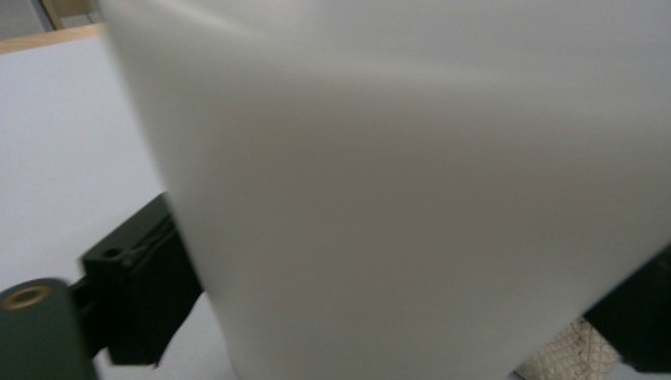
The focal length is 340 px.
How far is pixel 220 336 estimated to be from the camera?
0.130 meters

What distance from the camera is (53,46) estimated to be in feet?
0.958

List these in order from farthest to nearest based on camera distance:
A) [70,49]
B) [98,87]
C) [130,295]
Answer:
1. [70,49]
2. [98,87]
3. [130,295]

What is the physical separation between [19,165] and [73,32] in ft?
0.846

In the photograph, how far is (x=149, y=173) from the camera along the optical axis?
0.189 meters

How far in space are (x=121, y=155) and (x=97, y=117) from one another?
0.048 meters

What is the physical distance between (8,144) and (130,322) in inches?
8.41

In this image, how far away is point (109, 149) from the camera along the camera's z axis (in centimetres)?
20.2

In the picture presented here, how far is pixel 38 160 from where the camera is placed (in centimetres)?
19.2

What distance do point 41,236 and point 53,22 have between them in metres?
1.548

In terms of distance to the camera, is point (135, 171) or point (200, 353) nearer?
point (200, 353)

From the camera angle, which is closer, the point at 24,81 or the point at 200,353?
the point at 200,353

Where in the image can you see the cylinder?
(396, 197)

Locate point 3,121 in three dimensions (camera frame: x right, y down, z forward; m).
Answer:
(-0.208, -0.043, 0.214)

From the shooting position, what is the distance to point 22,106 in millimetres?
226

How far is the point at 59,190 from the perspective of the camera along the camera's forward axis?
0.580 feet

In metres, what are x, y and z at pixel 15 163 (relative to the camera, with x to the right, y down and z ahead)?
(-0.178, -0.015, 0.189)

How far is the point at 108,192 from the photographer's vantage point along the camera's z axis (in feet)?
0.584
